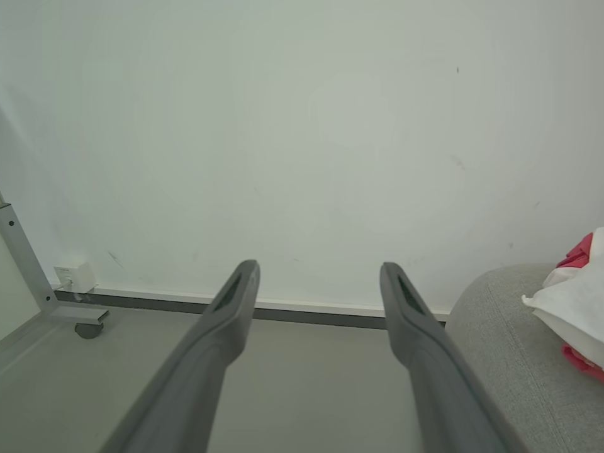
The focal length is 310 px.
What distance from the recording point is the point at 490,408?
5.5 centimetres

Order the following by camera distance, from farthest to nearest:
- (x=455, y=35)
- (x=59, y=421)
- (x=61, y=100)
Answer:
(x=61, y=100)
(x=59, y=421)
(x=455, y=35)

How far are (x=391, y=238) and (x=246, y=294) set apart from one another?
61.9 cm

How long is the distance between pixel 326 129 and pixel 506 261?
1.543ft

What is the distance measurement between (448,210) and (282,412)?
53.1cm

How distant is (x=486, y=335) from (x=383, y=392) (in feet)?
1.137

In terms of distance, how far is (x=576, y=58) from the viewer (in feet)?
1.550

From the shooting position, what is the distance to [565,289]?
0.249 metres

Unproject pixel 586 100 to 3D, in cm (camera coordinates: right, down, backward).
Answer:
(47.9, -21.4, -48.9)

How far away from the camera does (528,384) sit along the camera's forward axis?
0.260 metres

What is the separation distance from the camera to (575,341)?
221 millimetres

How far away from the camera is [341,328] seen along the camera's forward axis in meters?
0.796

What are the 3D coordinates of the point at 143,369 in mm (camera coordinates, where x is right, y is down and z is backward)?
(-379, 340, -731)

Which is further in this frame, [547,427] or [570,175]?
[570,175]

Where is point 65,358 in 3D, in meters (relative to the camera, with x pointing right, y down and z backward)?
(-0.608, 0.337, -0.787)

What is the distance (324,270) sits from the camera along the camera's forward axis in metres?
0.751

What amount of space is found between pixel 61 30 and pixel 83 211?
0.421 metres

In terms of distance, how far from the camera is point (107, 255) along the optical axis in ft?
2.963

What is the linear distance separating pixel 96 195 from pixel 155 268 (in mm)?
235

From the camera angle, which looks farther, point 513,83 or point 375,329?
point 375,329

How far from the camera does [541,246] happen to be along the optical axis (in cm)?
60.0

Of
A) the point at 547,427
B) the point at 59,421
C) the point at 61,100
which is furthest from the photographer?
the point at 61,100

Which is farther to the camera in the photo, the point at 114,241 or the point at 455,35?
the point at 114,241
